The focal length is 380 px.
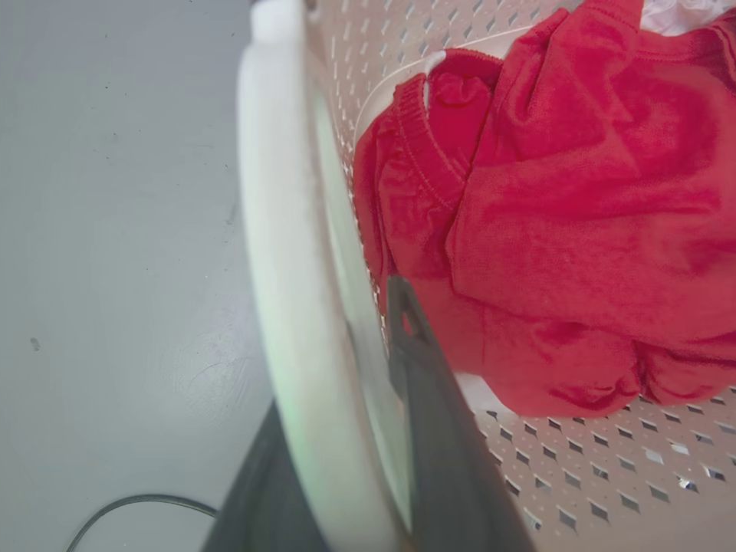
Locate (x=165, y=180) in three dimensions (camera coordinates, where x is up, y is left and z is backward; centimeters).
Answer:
(8.6, 18.1, -33.6)

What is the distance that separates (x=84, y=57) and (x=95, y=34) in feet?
0.081

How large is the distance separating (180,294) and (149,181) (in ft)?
0.348

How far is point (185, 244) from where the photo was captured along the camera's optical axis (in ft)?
1.130

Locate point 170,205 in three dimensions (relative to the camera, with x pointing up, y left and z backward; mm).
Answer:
(64, 178, -339)

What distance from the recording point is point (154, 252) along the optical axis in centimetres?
34.6

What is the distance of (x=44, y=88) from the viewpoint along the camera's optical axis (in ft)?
1.157

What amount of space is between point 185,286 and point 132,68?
0.211m

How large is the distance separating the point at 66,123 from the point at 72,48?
0.255 feet

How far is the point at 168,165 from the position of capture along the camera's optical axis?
0.334 metres

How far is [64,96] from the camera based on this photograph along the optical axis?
35.1 centimetres

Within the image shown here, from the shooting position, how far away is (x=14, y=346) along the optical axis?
0.355 metres

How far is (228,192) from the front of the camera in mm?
332

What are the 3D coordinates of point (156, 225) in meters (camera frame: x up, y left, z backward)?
(0.046, 0.192, -0.341)

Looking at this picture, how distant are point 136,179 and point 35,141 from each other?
0.115 meters

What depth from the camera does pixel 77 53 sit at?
1.152ft

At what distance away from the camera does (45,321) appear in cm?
35.4

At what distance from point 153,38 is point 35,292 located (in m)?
0.264
